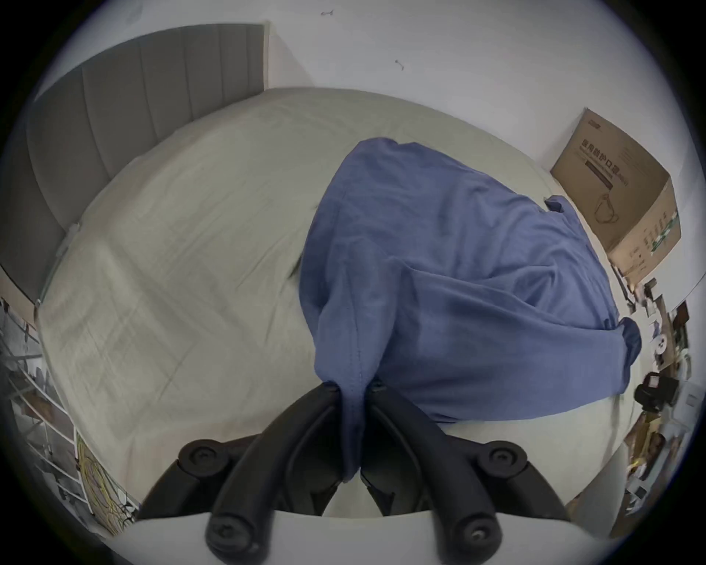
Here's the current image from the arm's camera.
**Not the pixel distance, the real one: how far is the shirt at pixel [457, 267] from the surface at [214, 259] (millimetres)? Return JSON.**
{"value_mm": 197}

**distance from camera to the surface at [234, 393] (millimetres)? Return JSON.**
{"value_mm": 97}

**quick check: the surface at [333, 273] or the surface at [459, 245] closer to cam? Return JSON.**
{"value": "surface at [333, 273]"}

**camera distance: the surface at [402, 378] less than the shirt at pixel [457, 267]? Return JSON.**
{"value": true}

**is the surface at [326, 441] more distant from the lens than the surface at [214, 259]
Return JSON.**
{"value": false}

